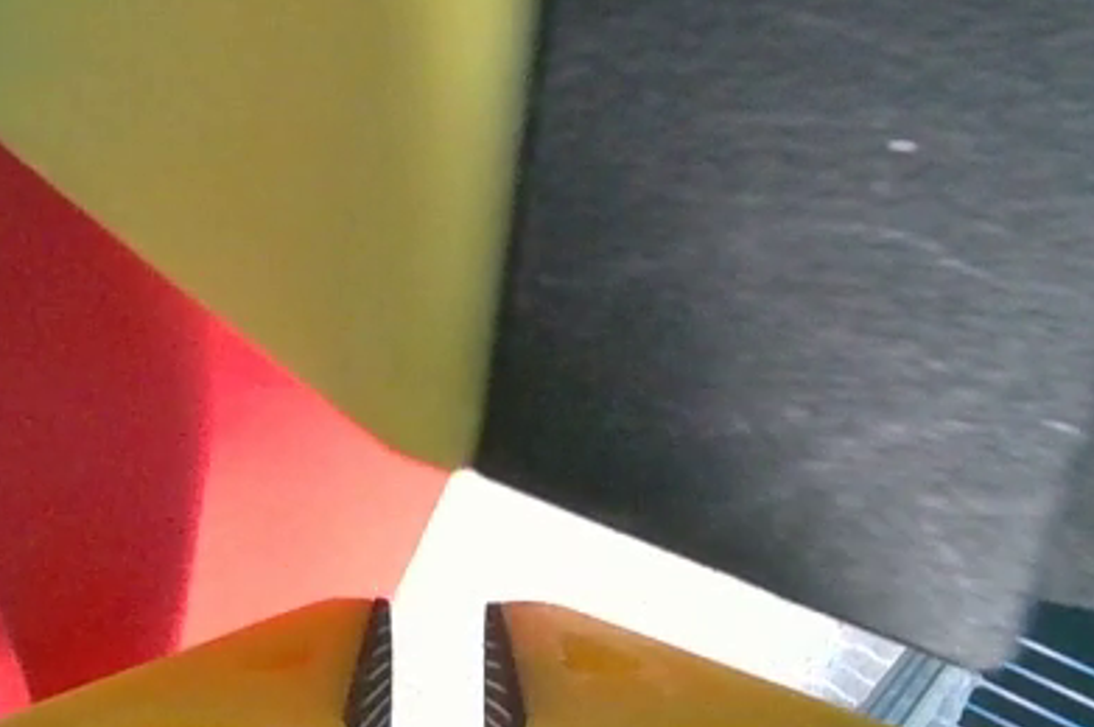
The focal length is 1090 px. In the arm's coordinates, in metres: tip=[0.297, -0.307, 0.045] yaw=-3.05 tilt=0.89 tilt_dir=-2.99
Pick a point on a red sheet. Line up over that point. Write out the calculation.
Red sheet: at (96, 490)
Spot straight below the gripper: (212, 513)
Offset right in the image ≈ -0.012 m
Offset up in the image ≈ 0.009 m
Image right, in the arm's axes = (cos(yaw), sin(yaw)) = (cos(-3.05), sin(-3.05)) = (-0.996, -0.091)
Image up, in the arm's axes = (-sin(yaw), cos(yaw)) = (0.091, -0.996)
Move = offset right · image right + offset up · image up = -0.012 · (-0.996, -0.091) + 0.009 · (0.091, -0.996) = (0.013, -0.008) m
Goal = tip + move = (0.297, -0.307) + (0.013, -0.008) = (0.310, -0.315) m
Distance to move = √(0.013² + (-0.008)²) = 0.015 m
Already lined up (within 0.02 m)? 0.015 < 0.02, so yes
